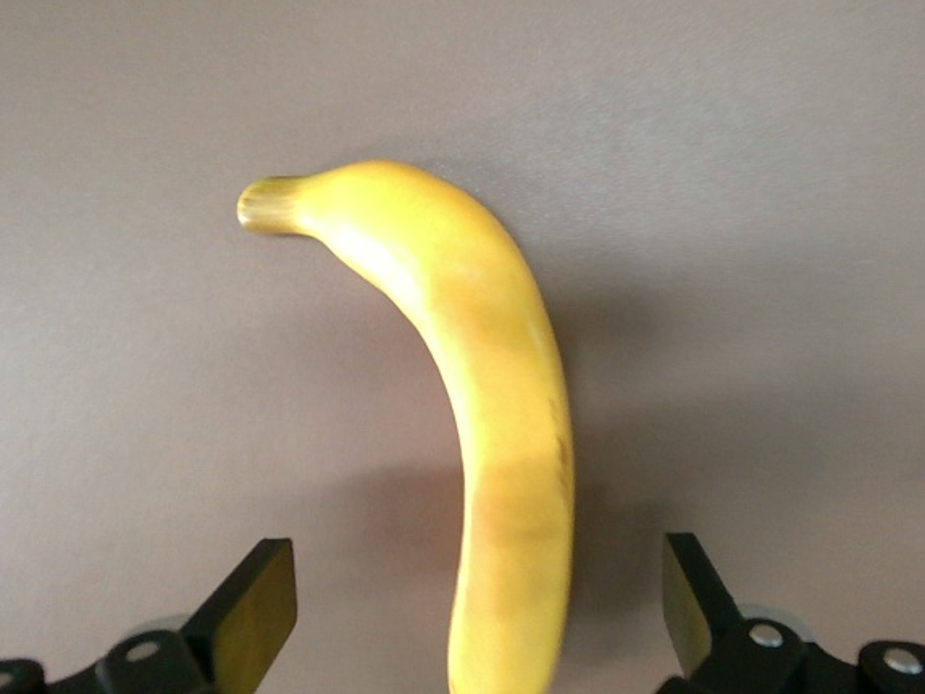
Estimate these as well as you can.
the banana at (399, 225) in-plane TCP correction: left: 0.024 meters and up: 0.086 meters
